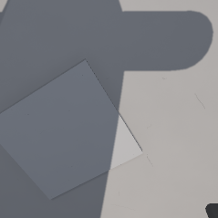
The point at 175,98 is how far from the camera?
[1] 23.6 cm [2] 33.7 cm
[1] 23.6 cm
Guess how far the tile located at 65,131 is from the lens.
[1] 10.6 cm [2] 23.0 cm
[2] 23.0 cm
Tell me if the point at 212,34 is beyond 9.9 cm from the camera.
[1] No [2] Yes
[2] Yes
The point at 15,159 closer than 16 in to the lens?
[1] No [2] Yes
[2] Yes
